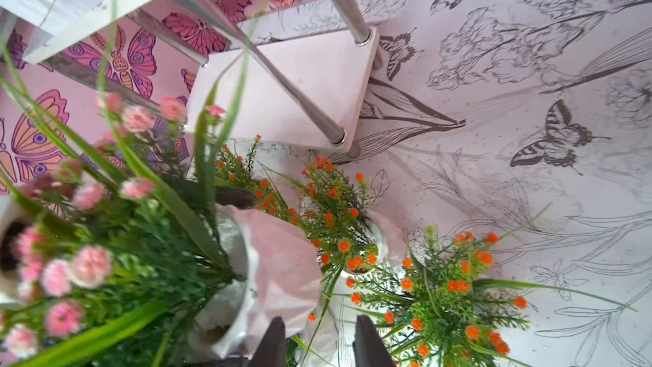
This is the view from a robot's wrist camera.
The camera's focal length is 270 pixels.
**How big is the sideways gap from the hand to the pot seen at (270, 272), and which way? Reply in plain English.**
The left-right offset of the pot seen at (270, 272) with respect to the end effector is 0.029 m to the left.

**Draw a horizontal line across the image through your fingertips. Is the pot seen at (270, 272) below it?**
No.

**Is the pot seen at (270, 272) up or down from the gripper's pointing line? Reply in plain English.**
For pointing at the pot seen at (270, 272), the required vertical shift in the gripper frame is down.

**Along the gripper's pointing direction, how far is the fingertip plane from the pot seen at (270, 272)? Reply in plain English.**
Ignoring sideways offset, the pot seen at (270, 272) is ahead of the fingertips along the tool axis by 0.053 m.

